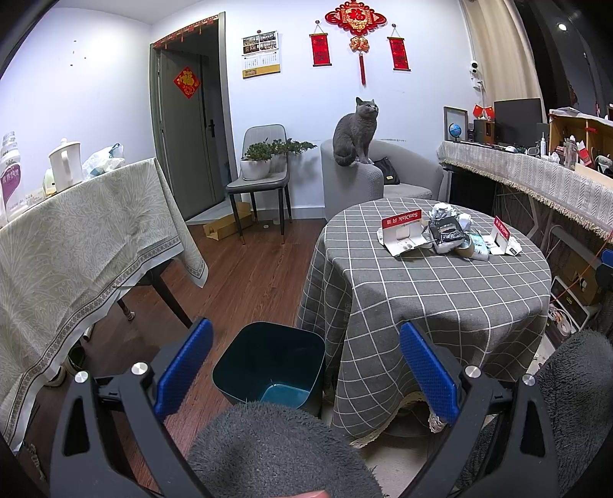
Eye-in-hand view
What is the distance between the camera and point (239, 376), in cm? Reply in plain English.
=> 55.0 centimeters.
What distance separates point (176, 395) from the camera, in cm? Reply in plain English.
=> Maybe 6.6 centimeters.
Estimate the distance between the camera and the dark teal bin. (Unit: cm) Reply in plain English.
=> 60.8 centimeters.
